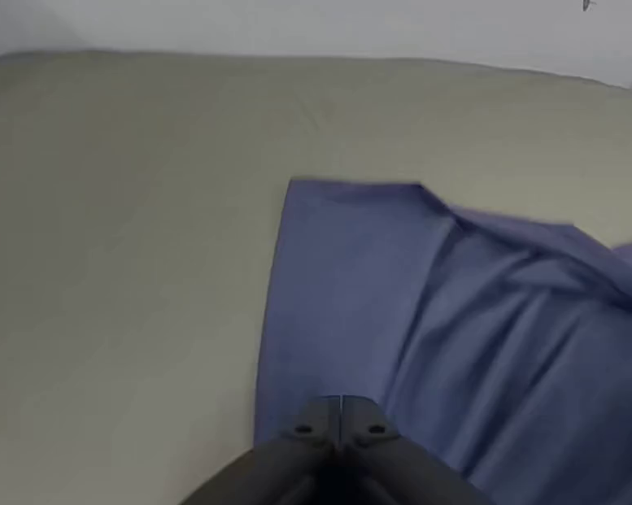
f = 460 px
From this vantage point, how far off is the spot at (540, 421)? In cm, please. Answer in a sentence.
It's about 26.3 cm away.
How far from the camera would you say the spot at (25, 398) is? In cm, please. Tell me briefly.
About 26.8 cm.
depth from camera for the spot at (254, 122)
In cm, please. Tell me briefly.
About 59.6 cm from the camera.
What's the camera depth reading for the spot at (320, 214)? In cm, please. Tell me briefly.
42.6 cm, roughly.
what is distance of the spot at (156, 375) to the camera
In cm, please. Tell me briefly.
Somewhere near 29.4 cm.
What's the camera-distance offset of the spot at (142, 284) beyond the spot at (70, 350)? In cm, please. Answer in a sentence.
The spot at (142, 284) is farther by 5.5 cm.
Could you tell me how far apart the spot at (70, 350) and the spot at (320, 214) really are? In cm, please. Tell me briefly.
roughly 24.5 cm
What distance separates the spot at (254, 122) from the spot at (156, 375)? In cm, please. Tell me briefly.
About 39.6 cm.
